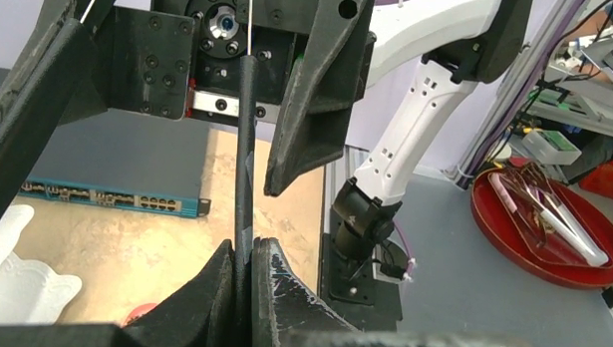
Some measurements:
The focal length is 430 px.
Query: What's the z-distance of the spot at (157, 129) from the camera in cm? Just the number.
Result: 76.4
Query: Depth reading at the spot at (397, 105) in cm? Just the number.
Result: 87.2
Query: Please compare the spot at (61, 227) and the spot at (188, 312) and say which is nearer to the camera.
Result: spot at (188, 312)
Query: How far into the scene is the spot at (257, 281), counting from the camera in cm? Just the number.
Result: 10.1
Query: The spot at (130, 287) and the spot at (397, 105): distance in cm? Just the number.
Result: 59.6
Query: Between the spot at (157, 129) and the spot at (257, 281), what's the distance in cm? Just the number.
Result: 72.0
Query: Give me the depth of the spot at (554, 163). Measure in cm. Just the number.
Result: 109.4
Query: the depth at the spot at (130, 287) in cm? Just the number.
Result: 56.7
